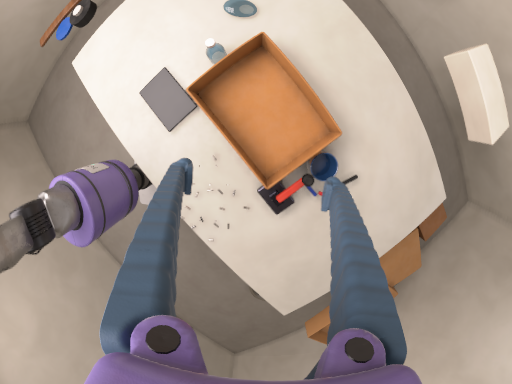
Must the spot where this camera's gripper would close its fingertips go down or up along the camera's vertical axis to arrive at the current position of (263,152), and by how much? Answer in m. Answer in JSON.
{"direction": "up", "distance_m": 0.140}

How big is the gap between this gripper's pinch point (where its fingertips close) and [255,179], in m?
0.544

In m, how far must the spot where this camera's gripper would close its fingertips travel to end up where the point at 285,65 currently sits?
0.572

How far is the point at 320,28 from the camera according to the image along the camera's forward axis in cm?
65.0

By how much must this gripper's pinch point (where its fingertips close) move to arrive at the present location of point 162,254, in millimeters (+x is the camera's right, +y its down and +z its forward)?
(-44, 42, -220)

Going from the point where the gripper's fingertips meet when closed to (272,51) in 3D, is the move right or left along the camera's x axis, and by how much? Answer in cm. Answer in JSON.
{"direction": "right", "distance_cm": 5.7}

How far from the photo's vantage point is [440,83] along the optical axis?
1197 mm

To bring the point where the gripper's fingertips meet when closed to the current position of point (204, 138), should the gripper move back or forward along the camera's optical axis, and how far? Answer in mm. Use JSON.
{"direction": "forward", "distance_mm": 494}

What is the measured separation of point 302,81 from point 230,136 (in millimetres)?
331

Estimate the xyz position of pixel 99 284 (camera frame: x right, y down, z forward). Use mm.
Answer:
(-1520, 898, 1490)

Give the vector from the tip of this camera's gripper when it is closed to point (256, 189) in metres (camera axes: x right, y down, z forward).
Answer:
(-0.002, 0.004, 0.555)

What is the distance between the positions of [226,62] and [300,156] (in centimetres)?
44.6

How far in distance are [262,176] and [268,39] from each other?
511 millimetres

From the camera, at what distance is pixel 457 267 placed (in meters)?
1.266

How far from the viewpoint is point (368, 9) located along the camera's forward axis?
112.0 centimetres

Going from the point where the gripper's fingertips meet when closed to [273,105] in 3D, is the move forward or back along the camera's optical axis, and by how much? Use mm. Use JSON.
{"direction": "forward", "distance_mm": 447}

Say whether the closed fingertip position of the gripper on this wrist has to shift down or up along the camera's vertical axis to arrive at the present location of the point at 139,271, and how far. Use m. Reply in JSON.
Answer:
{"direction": "down", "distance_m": 0.045}

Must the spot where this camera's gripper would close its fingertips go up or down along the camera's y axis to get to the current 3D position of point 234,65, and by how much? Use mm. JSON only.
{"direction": "up", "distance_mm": 474}

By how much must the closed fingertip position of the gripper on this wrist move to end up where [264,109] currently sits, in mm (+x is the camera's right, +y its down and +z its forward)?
(29, -300, 452)

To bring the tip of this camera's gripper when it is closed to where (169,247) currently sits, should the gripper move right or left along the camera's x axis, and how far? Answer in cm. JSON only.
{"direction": "left", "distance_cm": 4.5}
